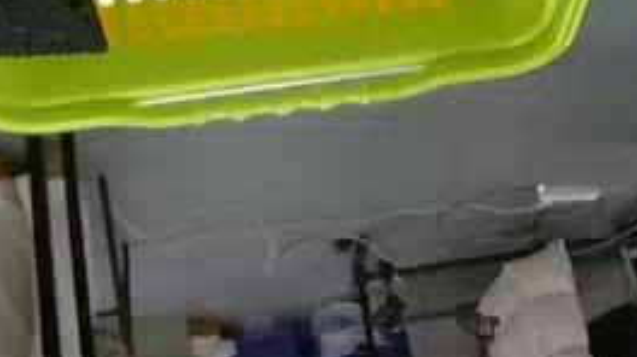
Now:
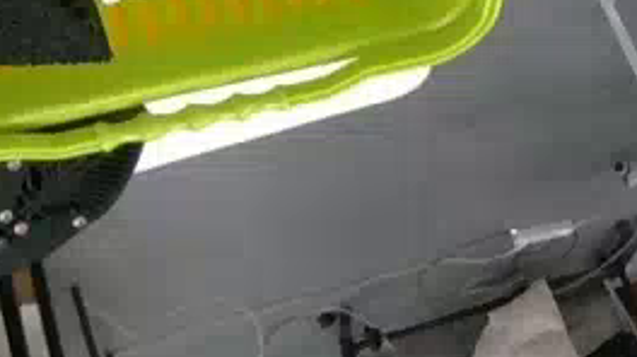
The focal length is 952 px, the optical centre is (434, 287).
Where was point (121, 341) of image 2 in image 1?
[137, 237]
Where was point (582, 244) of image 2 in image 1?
[606, 211]
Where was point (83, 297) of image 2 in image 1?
[108, 186]
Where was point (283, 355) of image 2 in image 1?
[293, 272]
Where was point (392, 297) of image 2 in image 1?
[410, 233]
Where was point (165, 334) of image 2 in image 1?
[183, 235]
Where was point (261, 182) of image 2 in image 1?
hidden
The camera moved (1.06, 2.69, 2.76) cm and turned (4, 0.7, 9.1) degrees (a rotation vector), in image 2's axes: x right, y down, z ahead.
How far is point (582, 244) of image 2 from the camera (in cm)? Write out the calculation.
In image 1: (606, 211)
Lens distortion: small
With the camera's turn undone = (606, 211) rotated by (-4, -0.7, -9.1) degrees = (585, 252)
Shift in y = 252 - 244 = 8 px, too small to triangulate
Depth ~ 362.1 cm
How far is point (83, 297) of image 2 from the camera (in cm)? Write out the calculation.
In image 1: (108, 186)
Lens distortion: small
With the camera's turn undone = (108, 186) rotated by (-4, -0.7, -9.1) degrees = (89, 306)
Shift in y = 306 - 297 = 9 px, too small to triangulate
Depth ~ 269.2 cm
